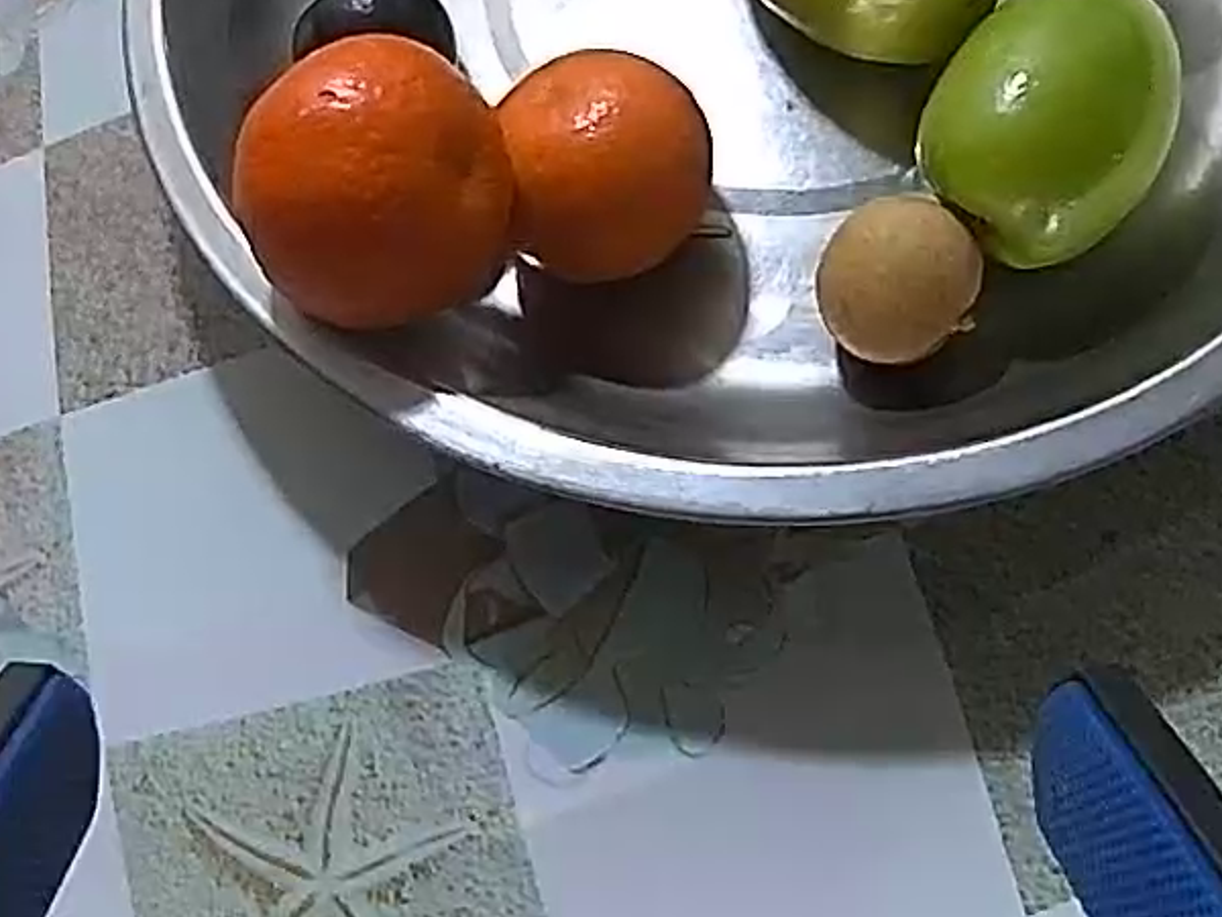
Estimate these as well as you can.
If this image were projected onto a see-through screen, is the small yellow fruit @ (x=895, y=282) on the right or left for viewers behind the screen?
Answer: left
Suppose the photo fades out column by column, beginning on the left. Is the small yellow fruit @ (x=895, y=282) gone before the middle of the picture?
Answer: no
